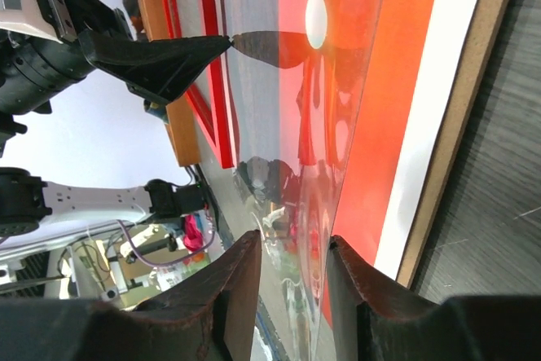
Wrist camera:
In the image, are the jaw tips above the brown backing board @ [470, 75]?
no
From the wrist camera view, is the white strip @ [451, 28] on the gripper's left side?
no
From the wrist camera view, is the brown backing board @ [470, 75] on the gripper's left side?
no
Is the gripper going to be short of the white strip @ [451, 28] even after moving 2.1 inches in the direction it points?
no
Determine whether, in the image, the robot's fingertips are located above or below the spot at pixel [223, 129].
below
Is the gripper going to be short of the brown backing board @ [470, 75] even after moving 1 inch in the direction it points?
no
